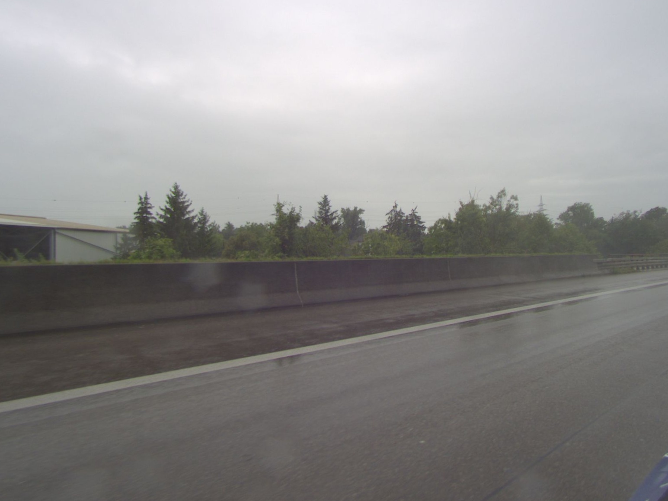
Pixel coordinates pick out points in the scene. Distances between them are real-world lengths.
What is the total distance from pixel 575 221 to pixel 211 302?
34.4 meters

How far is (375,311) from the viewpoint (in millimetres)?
10104

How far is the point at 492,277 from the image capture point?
16963mm

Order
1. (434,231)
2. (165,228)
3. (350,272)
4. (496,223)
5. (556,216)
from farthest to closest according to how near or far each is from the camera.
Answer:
(165,228) > (434,231) > (556,216) > (496,223) > (350,272)

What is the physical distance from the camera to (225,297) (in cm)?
975

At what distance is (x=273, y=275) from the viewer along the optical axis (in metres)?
10.7

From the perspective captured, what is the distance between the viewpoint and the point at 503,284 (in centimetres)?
1708

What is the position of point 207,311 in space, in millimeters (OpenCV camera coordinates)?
(-2731, 1254, 9268)

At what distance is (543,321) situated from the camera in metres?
8.61

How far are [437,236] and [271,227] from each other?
24.9m

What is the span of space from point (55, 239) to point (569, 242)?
44450mm

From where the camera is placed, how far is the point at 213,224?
47806mm

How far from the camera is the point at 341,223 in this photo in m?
49.1

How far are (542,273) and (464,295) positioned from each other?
7.93m

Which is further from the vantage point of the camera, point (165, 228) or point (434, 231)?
point (165, 228)

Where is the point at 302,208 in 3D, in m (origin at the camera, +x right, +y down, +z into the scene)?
(-1.34, -1.70, 17.94)

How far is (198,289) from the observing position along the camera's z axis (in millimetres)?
9372

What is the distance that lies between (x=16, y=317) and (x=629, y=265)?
3186cm

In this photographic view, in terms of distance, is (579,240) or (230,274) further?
(579,240)

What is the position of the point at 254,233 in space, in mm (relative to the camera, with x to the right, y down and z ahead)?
(-3719, -764, 20073)

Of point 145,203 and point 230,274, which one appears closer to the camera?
point 230,274

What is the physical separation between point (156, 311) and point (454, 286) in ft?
33.2

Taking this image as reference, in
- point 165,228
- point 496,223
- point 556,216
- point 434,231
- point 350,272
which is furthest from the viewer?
point 165,228
